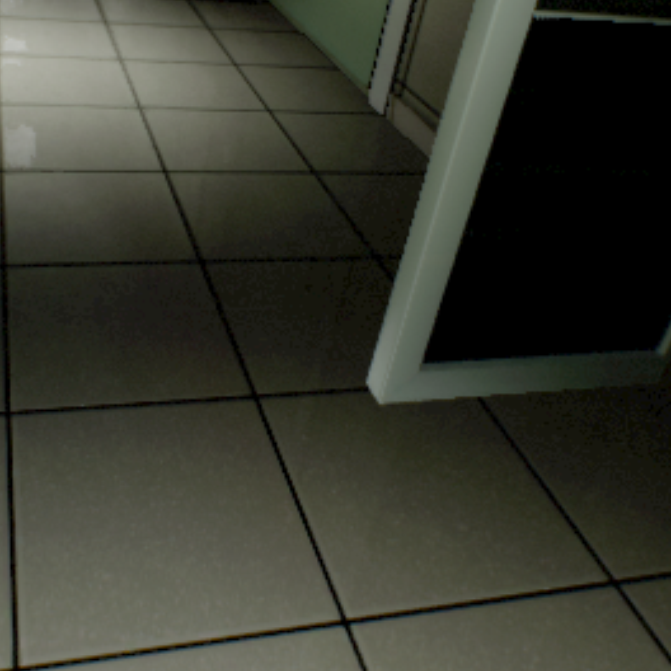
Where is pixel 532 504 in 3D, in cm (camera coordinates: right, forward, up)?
(35, 170, -30)

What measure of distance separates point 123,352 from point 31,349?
195 millimetres

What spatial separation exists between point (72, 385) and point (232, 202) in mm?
919

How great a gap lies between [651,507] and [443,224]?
0.68 meters

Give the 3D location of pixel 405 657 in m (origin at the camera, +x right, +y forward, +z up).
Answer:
(0.09, 1.38, -0.47)

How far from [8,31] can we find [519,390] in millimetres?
2568

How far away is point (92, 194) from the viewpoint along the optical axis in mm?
2241

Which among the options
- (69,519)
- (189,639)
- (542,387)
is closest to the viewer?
(189,639)

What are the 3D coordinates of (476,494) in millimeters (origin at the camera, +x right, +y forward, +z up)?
(248, 1684, -280)

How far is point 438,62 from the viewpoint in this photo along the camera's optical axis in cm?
283

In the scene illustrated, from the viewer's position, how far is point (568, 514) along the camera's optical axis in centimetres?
170

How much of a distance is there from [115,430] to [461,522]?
2.15ft

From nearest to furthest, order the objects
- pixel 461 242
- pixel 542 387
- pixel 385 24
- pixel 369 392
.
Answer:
1. pixel 461 242
2. pixel 369 392
3. pixel 542 387
4. pixel 385 24

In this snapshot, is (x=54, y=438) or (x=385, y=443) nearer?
(x=54, y=438)

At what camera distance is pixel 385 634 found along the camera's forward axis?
140 centimetres

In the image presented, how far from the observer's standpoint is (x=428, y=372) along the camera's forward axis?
182cm

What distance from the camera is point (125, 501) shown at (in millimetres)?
1458

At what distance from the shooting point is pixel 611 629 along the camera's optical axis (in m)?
1.52

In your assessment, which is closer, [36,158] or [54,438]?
[54,438]

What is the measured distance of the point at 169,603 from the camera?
52.6 inches

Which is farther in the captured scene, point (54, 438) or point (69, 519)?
point (54, 438)

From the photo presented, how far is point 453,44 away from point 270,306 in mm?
1302

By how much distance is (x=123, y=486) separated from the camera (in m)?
1.48
